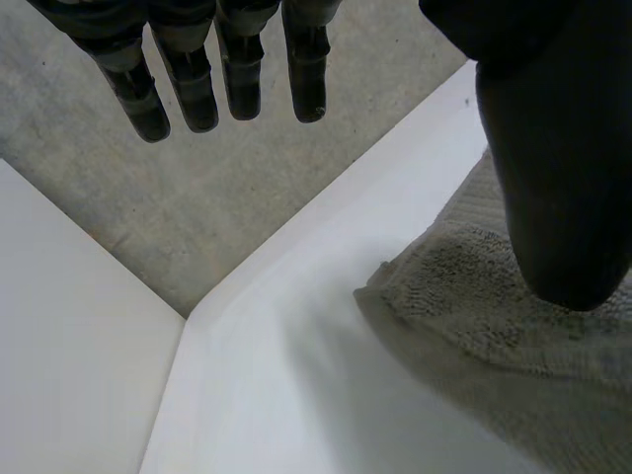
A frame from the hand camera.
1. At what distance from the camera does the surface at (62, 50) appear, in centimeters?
Around 46.5 centimeters.
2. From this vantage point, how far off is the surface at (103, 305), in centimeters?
Roughly 42.0 centimeters.
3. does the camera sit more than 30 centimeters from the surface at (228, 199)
yep
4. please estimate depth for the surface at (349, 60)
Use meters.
Somewhere near 0.527 meters.
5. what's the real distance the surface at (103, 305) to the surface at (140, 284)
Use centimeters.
My estimate is 10.2 centimeters.
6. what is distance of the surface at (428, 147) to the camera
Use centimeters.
Approximately 39.8 centimeters.
